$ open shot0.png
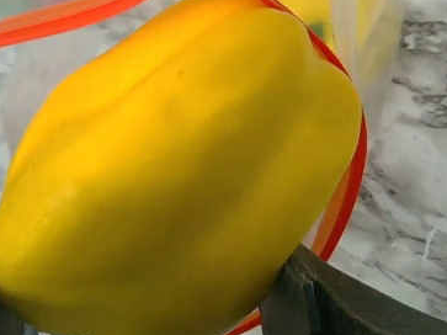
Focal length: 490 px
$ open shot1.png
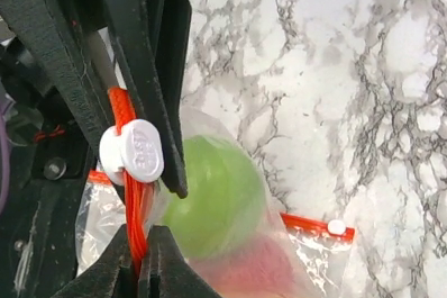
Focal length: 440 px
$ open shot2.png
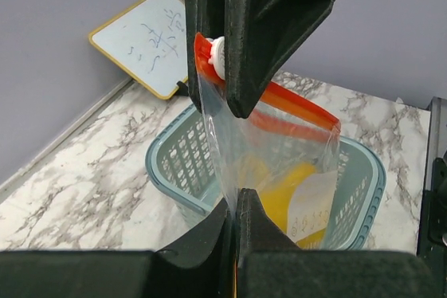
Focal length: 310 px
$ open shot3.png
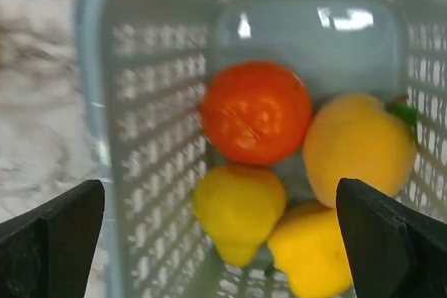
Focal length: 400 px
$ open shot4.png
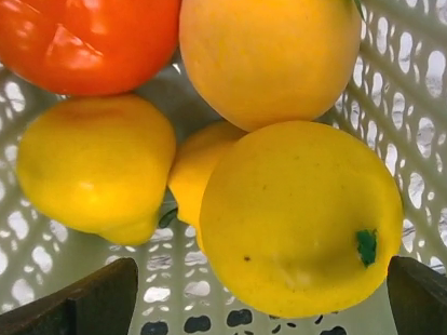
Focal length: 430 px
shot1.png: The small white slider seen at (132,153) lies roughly 2 inches from the fingertips.
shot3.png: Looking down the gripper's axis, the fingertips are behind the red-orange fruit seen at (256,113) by 4 inches.
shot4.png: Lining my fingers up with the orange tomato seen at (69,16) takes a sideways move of 3 inches left.
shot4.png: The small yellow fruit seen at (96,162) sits 3 inches from the gripper's fingertips.
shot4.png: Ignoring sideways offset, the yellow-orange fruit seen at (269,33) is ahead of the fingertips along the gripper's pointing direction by 3 inches.
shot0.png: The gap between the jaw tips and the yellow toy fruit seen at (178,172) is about 2 inches.
